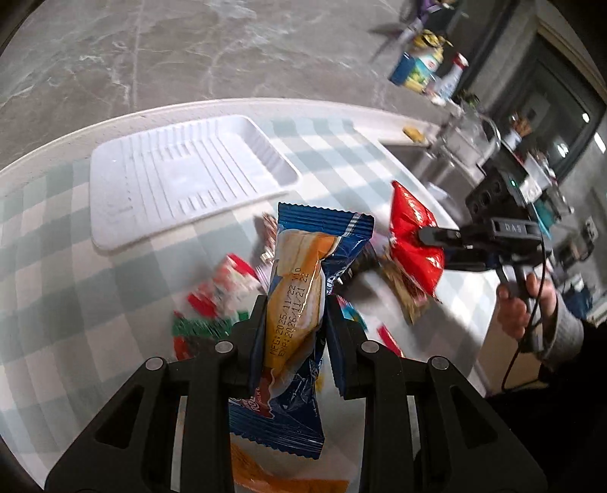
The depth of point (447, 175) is 97.5 cm.
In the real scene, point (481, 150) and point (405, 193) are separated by 114.1 cm, point to point.
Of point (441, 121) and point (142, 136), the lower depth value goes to point (142, 136).
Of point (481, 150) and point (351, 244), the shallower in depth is point (351, 244).
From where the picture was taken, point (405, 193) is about 20.0 cm away.
